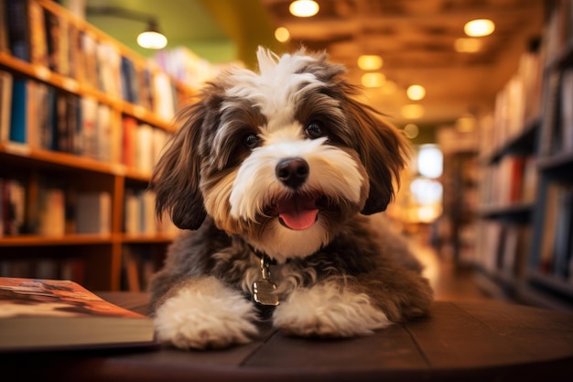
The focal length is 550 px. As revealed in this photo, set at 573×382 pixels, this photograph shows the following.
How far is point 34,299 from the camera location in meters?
1.07

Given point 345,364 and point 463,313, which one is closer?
point 345,364

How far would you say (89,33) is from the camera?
3848 millimetres

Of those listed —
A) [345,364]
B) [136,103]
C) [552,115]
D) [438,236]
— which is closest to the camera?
[345,364]

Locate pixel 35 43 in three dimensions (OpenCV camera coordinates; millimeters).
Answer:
(-1441, -845, 3162)

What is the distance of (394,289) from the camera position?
4.54 ft

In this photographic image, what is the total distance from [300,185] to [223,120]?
311 mm

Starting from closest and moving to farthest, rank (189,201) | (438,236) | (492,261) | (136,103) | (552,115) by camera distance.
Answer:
(189,201), (552,115), (136,103), (492,261), (438,236)

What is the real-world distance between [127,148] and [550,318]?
3686mm

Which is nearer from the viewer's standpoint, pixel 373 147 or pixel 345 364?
pixel 345 364

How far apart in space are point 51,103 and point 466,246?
8.02m

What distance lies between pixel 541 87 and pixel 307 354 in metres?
3.64

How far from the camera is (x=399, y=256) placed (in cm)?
217

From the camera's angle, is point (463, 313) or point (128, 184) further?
point (128, 184)

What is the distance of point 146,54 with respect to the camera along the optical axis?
5.51m

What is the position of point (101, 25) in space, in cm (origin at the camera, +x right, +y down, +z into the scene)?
(-178, -159, 530)

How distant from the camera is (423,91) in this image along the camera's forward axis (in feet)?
34.9

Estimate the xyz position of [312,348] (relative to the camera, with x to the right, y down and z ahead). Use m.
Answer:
(0.05, 0.29, 1.01)

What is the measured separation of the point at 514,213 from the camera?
19.7 feet

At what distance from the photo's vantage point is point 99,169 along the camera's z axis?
392 cm

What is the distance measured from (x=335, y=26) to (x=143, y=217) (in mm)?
3128

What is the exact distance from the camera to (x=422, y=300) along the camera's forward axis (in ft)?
4.55

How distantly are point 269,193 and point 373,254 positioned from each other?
15.8 inches
